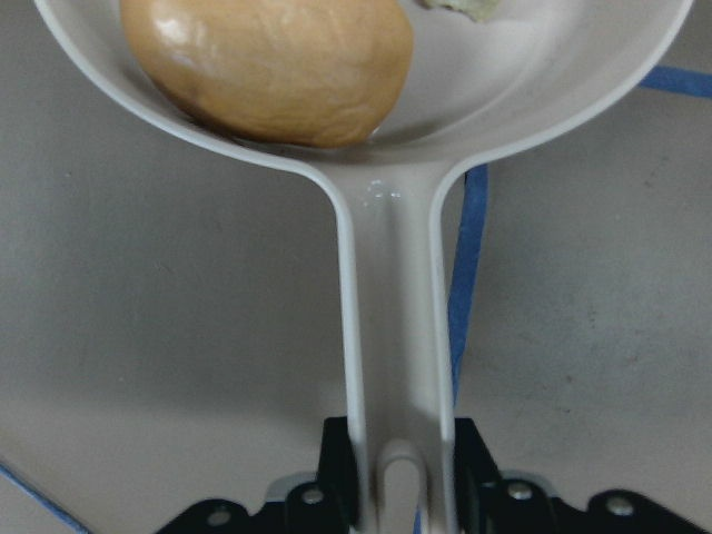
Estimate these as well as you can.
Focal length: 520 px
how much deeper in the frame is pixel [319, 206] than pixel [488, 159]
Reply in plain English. I'd say 6.0 centimetres.
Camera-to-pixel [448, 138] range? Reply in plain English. Pixel [448, 138] sits about 19.1 centimetres away.
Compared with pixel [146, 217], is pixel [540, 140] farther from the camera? no
